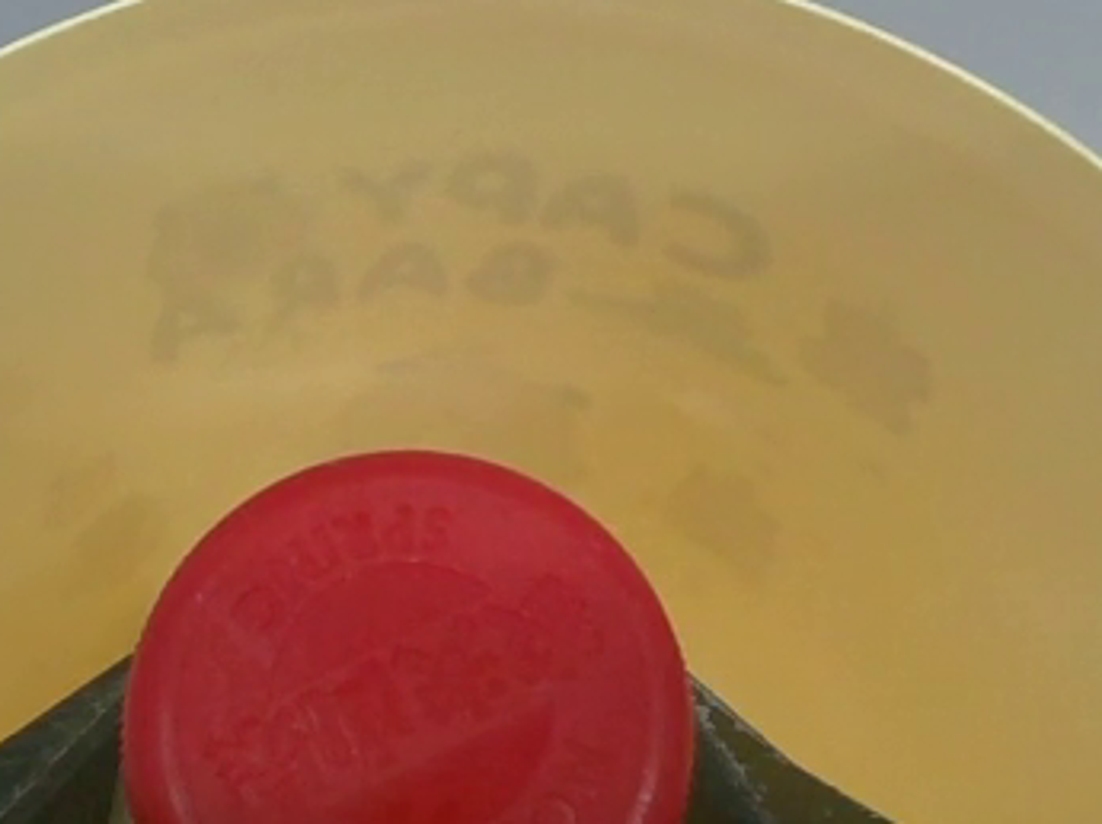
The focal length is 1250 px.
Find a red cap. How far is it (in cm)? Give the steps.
Position in the image: (410, 710)
Edge pixels: (126, 736), (691, 736)
Size in the image = 691 - 126 = 565 px
Physical size: about 4.4 cm
Distance = focal length * physical size / size in the image = 1250 * 4.4 / 565 = 9.7 cm
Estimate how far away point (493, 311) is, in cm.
26.0
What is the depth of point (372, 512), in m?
0.105
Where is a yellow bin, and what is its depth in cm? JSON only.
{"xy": [985, 496], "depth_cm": 22.1}
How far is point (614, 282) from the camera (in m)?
0.245
